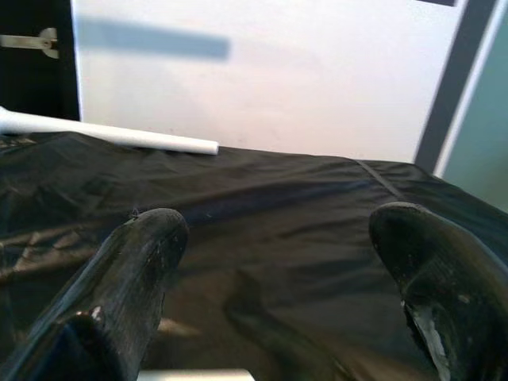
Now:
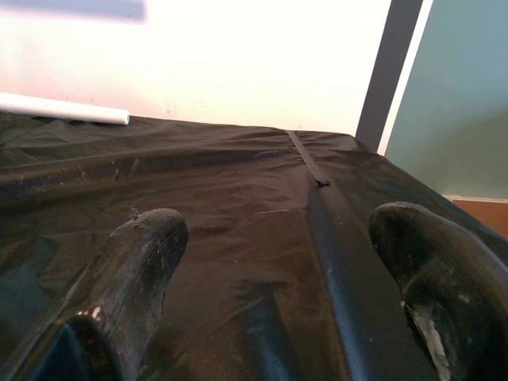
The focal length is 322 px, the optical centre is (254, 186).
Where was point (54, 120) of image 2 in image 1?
[154, 150]
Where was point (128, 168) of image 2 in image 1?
[254, 201]
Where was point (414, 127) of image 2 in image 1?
[468, 156]
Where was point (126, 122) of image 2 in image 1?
[215, 152]
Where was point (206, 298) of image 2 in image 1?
hidden
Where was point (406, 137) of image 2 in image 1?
[460, 166]
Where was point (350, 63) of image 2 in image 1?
[411, 96]
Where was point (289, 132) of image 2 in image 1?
[360, 162]
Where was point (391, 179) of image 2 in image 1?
[483, 212]
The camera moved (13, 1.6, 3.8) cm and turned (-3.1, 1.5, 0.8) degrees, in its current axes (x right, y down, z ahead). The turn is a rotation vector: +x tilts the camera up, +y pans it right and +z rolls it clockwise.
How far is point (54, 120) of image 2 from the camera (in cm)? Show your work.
In image 1: (154, 150)
Lens distortion: small
With the camera's turn undone = (154, 150) rotated by (3.1, -1.5, -0.8) degrees = (143, 133)
Shift in x = 143 − 54 = 89 px
Pixels from centre = 143 − 254 = -111 px
Depth = (focal length × move right − pixels from centre × move ahead) ÷ shift = (322 × 13 − (-111) × 3.8) ÷ 89 = (4186 − (-421.8)) ÷ 89 = 4607.8 ÷ 89 = 51.8 cm
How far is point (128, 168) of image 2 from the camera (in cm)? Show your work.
In image 1: (254, 201)
Lens distortion: small
With the camera's turn undone = (254, 201) rotated by (3.1, -1.5, -0.8) degrees = (246, 184)
Shift in x = 246 − 128 = 118 px
Pixels from centre = 246 − 254 = -8 px
Depth = (focal length × move right − pixels from centre × move ahead) ÷ shift = (322 × 13 − (-8) × 3.8) ÷ 118 = (4186 − (-30.4)) ÷ 118 = 4216.4 ÷ 118 = 35.7 cm
